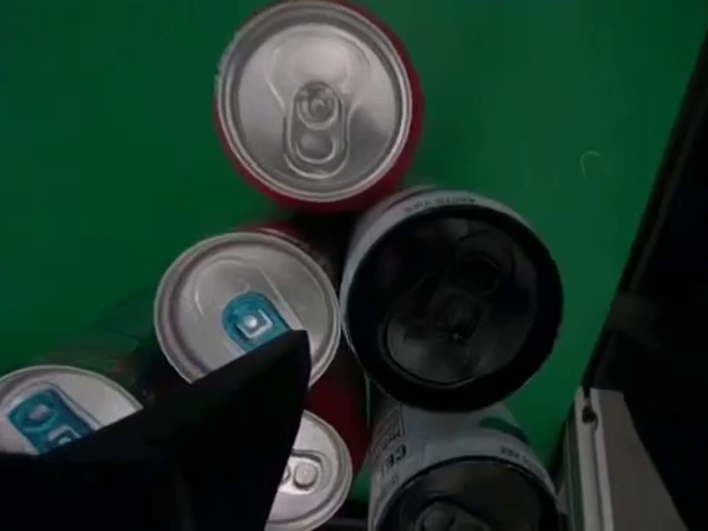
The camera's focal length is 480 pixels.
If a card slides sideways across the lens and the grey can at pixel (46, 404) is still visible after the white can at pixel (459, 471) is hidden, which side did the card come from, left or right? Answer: Right.
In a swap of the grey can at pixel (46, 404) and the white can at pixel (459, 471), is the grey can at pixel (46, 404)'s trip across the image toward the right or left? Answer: Right.
